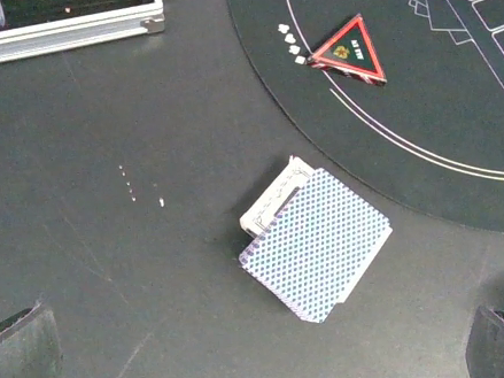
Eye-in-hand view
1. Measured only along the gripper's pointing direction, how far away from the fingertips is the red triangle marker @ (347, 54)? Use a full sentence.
The remaining forward travel before the fingers are even with the red triangle marker @ (347, 54) is 31.4 cm.
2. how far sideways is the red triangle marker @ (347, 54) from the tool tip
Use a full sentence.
The left/right displacement of the red triangle marker @ (347, 54) relative to the tool tip is 6.7 cm right.
